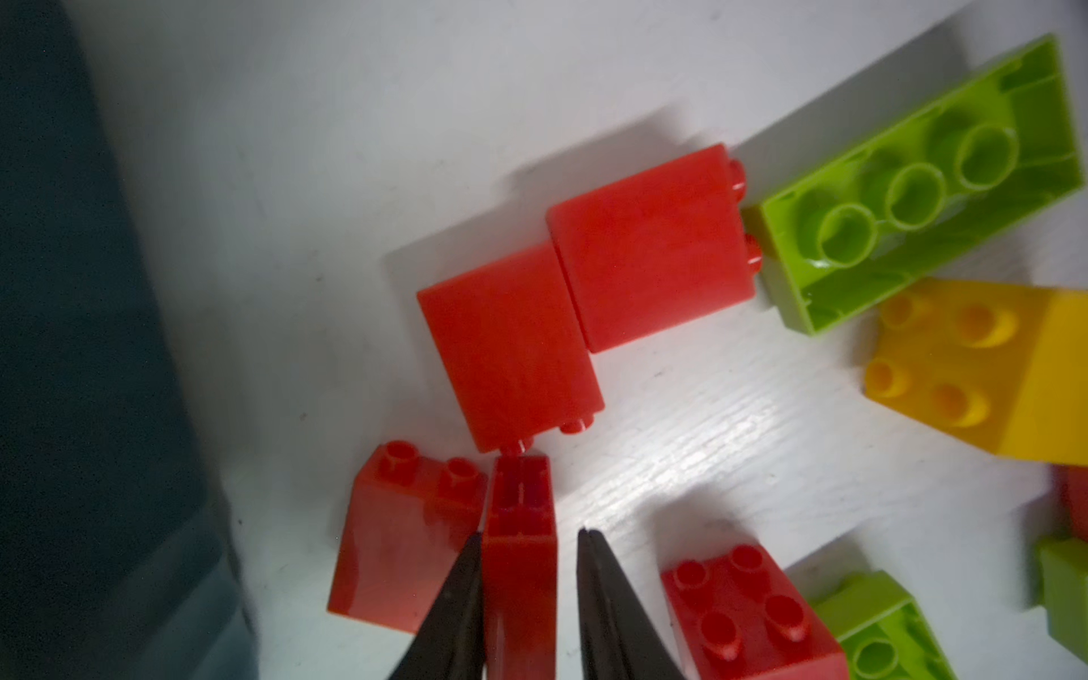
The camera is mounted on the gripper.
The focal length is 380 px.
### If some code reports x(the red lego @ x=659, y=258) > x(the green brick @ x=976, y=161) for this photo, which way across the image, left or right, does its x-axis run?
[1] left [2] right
1

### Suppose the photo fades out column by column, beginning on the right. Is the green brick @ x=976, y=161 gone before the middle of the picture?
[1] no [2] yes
2

